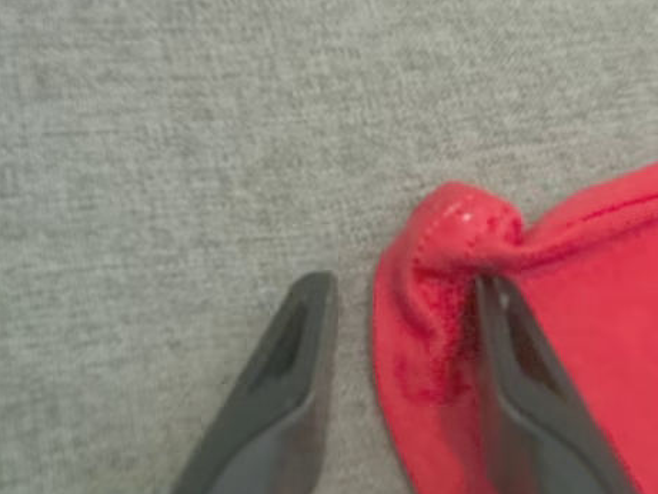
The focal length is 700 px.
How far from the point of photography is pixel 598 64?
0.120m

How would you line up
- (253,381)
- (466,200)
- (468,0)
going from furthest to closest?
(468,0)
(466,200)
(253,381)

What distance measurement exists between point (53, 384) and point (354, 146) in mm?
52

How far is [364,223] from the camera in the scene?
10.0 cm

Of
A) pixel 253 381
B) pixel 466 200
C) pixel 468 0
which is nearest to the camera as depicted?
pixel 253 381

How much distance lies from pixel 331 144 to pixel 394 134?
0.40 inches

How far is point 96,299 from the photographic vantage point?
89 millimetres

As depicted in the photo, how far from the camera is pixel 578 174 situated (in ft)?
0.360

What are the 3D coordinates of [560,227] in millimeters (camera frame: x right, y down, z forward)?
(35, -3, 103)

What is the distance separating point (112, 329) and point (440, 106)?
0.059m

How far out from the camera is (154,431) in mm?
84

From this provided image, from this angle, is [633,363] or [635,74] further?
[635,74]

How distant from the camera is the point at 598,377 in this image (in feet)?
0.315

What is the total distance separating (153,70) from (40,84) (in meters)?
0.015

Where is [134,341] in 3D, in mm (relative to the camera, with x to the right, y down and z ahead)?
(-24, 12, 88)

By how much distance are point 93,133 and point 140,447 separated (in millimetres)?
43

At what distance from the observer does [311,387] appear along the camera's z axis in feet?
0.256

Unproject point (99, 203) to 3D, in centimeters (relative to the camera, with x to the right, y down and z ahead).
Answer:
(-3.0, -0.6, 9.4)

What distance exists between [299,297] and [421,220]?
22 mm

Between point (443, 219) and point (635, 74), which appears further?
point (635, 74)

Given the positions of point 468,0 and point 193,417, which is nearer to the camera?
point 193,417

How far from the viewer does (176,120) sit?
10.1 cm

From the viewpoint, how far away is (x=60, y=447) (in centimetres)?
8.2
